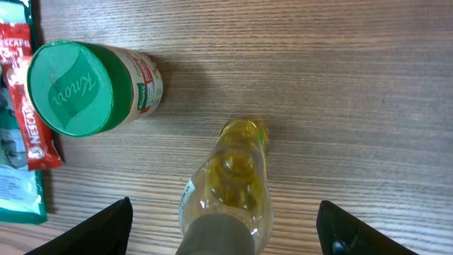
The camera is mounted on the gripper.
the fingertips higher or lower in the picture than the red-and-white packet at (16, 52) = lower
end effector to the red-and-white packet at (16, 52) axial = 16.3 cm
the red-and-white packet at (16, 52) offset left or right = left 20.8 cm
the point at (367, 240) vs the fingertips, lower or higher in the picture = lower
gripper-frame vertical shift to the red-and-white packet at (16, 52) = up 4.4 cm
